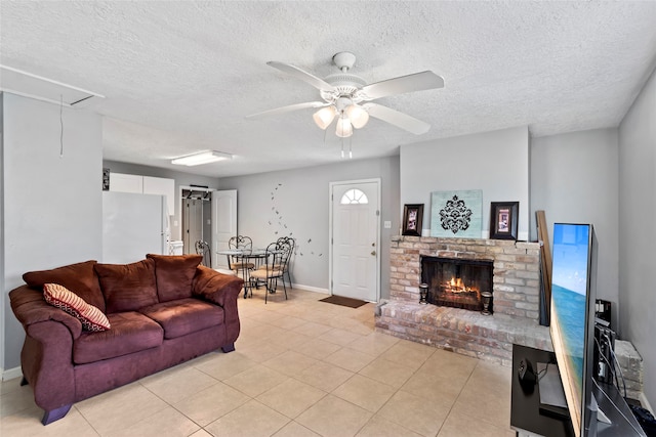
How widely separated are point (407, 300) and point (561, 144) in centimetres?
256

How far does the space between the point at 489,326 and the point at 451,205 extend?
1.43m

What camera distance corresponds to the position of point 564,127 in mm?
3357

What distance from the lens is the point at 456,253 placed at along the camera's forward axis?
146 inches

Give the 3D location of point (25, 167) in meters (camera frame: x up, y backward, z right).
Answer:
(0.44, -2.66, -2.58)

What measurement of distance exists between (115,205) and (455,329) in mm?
4080

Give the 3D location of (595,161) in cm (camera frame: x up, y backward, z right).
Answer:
(63, -342, 292)

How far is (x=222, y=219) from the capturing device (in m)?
7.43

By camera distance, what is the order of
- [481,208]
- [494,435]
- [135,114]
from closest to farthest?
[494,435]
[135,114]
[481,208]

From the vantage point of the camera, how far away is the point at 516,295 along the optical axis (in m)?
3.34

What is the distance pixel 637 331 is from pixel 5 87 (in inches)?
213

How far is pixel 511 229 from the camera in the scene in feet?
11.1

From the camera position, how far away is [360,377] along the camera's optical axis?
108 inches

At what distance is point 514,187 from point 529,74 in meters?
1.58

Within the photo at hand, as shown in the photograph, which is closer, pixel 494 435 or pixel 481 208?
pixel 494 435

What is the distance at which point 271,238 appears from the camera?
659cm

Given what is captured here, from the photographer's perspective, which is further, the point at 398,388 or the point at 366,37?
the point at 398,388

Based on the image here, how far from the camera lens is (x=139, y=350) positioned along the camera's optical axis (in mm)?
2527

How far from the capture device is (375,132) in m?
3.64

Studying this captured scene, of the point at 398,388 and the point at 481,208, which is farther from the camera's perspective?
the point at 481,208

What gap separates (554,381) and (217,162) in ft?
17.5

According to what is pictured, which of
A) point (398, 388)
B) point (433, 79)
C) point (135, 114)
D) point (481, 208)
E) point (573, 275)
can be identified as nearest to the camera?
point (573, 275)

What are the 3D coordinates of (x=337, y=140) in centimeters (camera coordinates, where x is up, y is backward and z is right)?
(99, -396, 12)
